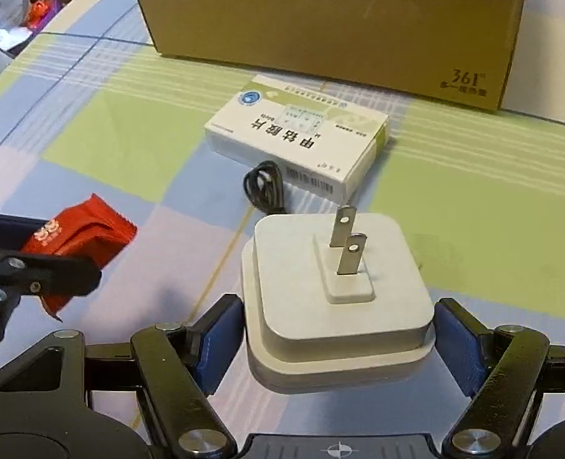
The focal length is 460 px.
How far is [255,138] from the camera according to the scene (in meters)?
0.327

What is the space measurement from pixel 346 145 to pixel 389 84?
0.090 meters

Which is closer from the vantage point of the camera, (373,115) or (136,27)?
(373,115)

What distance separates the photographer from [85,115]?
41.1 cm

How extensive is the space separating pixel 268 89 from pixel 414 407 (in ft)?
0.834

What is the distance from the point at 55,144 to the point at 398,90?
0.311 metres

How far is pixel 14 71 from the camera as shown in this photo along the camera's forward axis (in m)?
0.487

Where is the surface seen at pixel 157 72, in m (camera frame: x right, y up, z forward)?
(-0.126, 0.152, 0.432)

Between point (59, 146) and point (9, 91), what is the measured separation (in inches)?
6.20

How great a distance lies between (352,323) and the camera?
0.399 ft

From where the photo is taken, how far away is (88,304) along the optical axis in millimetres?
297

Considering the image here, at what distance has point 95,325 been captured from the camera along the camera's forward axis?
0.287 metres

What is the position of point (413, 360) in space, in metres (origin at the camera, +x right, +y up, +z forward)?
(0.035, -0.037, 0.122)

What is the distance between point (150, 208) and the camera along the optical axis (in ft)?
1.103

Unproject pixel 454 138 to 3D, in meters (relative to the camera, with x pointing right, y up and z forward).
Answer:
(0.130, 0.068, 0.333)

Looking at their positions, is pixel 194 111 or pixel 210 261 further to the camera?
pixel 194 111

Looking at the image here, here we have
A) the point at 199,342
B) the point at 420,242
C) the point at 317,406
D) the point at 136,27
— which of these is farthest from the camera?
the point at 136,27

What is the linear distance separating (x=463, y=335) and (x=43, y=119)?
44.6 centimetres

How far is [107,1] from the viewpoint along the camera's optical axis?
537 mm

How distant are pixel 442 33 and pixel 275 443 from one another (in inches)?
12.36

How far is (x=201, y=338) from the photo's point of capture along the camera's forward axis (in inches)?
4.19

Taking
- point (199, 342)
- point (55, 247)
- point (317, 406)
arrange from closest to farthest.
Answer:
point (199, 342)
point (55, 247)
point (317, 406)

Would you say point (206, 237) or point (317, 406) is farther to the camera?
point (206, 237)
